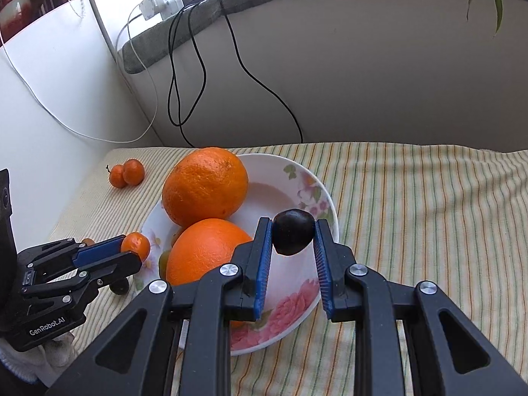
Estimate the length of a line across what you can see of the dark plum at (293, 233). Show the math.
True span ≈ 2.4 cm
Opposite edges: (293, 208), (293, 255)
Span in pixels = 255 - 208 = 47 px
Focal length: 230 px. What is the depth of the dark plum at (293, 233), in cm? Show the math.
Depth = focal length · true span / span in pixels = 230 · 2.4 / 47 = 11.7 cm
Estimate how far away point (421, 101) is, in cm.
32.1
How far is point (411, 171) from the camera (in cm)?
19.6
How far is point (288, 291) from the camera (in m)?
0.136
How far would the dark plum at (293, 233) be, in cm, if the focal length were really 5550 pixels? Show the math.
Depth = focal length · true span / span in pixels = 5550 · 2.4 / 47 = 283.4 cm
